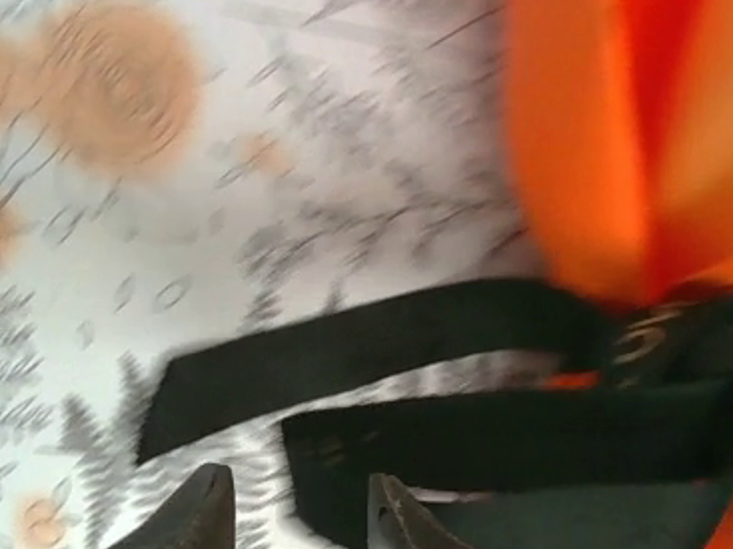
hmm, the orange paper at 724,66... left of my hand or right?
The answer is right.

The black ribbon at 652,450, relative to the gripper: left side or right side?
Should be right.

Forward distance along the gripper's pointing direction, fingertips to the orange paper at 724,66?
Roughly 9 centimeters.

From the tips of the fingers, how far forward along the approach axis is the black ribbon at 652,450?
About 3 centimeters.

